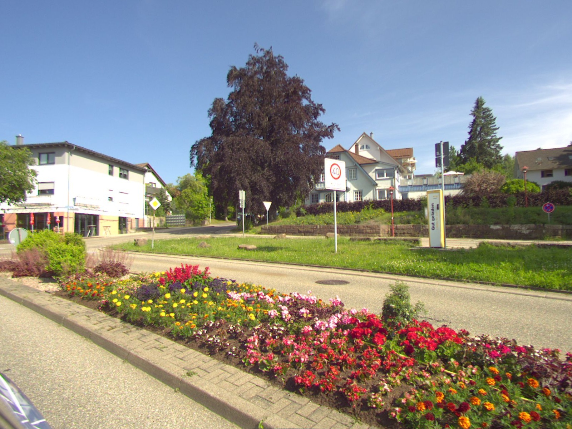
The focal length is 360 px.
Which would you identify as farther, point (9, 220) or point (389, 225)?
point (9, 220)

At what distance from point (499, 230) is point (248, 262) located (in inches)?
719

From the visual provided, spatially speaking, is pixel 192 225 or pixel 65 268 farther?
pixel 192 225

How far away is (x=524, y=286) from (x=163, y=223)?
5107 centimetres

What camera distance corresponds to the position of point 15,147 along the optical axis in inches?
1377

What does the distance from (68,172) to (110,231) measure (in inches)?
329

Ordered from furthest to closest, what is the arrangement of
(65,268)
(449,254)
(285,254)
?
(285,254)
(449,254)
(65,268)

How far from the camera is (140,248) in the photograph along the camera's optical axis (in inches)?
714

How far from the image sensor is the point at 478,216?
2608 cm

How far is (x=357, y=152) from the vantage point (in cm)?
5105

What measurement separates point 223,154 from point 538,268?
85.8 ft

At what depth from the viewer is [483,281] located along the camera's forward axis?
7.86 meters

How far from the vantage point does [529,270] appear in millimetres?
8159

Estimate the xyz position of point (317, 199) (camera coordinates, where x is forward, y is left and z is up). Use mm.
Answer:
(47574, -4215, 1934)

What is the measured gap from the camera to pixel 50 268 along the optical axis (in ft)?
28.0

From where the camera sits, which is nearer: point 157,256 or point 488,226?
point 157,256

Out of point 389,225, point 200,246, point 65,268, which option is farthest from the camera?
point 389,225

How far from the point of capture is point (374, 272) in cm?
957

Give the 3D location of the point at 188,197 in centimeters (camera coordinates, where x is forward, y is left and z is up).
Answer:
(5395, 1470, 255)

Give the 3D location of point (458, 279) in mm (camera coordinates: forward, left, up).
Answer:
(8154, -3989, -1454)

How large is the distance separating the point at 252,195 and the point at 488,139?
62620 mm

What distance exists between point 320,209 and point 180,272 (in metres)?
32.7

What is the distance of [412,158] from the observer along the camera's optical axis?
62.1m
